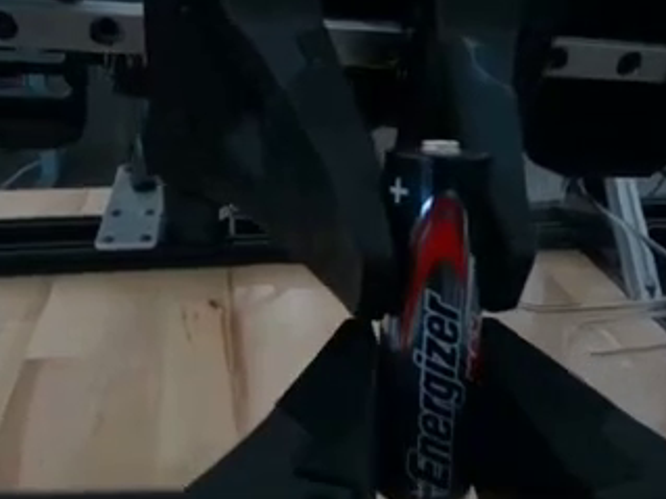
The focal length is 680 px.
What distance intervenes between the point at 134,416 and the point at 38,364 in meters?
0.091

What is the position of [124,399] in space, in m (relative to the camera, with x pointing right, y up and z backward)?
(-0.133, -0.095, -0.436)

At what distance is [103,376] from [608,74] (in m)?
0.386

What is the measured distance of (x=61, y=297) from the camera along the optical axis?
21.25 inches

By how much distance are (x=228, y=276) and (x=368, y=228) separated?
1.634 ft

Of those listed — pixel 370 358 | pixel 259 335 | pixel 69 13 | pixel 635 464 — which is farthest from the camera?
pixel 259 335

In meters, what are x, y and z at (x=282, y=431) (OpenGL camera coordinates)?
(-0.005, -0.018, -0.068)

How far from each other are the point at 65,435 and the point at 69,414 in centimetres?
1.9

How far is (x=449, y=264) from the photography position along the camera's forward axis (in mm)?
88

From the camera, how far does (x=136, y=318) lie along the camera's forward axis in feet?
1.705

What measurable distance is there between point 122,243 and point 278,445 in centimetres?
54.9

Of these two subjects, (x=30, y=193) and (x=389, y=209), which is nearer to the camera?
(x=389, y=209)

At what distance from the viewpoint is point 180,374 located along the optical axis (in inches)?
18.08

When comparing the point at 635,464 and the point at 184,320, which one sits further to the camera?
the point at 184,320

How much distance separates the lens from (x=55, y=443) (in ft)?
1.306

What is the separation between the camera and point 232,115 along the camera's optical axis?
12.3 cm

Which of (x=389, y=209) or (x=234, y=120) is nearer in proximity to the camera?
(x=389, y=209)

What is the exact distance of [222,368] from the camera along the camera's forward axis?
0.468 metres

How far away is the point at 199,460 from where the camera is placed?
39.2cm

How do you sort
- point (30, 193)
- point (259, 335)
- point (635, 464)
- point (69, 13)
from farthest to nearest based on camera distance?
point (30, 193) > point (259, 335) > point (69, 13) > point (635, 464)

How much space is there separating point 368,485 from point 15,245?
590 mm

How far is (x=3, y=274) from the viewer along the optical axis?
0.565 m

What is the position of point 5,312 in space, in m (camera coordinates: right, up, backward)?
(-0.248, -0.047, -0.519)
